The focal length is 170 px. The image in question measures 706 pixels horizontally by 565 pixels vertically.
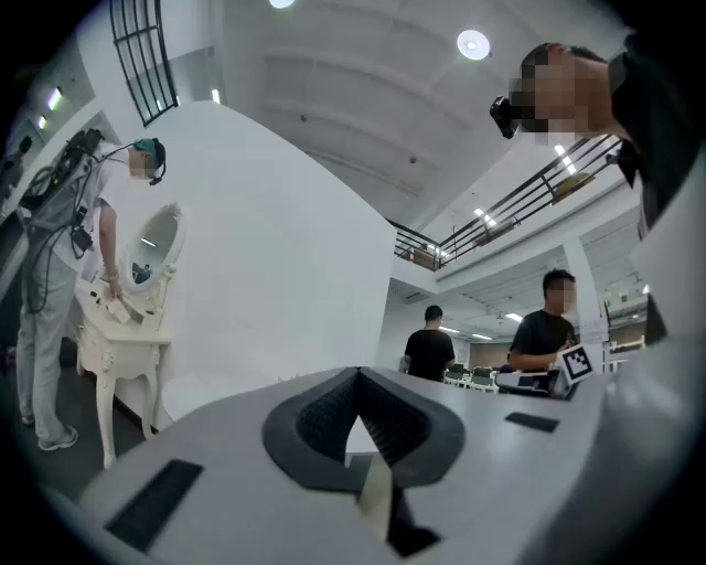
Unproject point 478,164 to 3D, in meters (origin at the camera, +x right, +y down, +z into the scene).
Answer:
(2.932, -2.779, 2.881)

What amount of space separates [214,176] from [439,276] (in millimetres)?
3565

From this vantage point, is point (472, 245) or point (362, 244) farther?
point (472, 245)

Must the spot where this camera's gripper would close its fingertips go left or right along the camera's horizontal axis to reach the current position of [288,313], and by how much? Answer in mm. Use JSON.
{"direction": "left", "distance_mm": 387}

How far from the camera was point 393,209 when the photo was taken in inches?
231.92

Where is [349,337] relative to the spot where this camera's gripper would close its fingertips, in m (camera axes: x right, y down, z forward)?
(-0.035, 0.280, 0.880)

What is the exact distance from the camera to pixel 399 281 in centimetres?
300.0

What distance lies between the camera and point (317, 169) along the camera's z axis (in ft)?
4.283

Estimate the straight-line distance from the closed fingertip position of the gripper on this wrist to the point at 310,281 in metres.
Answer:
0.950

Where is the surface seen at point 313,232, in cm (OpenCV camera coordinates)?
(-27.7, -35.3, 111.8)

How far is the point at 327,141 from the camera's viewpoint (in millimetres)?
4044

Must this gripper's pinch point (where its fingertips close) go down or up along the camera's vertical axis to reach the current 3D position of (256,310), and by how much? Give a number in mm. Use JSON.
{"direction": "down", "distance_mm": 108}

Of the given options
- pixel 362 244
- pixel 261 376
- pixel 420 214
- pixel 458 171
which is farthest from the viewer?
pixel 420 214

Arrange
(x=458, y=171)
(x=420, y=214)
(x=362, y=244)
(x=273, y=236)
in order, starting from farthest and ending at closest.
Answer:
(x=420, y=214)
(x=458, y=171)
(x=362, y=244)
(x=273, y=236)

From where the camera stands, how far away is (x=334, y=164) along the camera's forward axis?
4716mm

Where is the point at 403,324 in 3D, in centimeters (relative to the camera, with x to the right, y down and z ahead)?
(125.2, 106.7, 403.5)

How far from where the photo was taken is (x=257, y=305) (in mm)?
886

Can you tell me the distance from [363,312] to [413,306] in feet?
11.654

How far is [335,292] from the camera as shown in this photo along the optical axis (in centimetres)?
104.4

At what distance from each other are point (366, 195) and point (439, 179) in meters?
2.551

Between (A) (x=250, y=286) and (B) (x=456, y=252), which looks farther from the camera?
(B) (x=456, y=252)

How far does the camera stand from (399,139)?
3656mm

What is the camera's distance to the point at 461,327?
5.064 m

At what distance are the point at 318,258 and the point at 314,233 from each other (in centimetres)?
19.6

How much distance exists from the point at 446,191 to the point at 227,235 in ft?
16.241

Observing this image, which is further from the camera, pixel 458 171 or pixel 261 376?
pixel 458 171

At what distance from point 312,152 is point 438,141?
12.167 ft
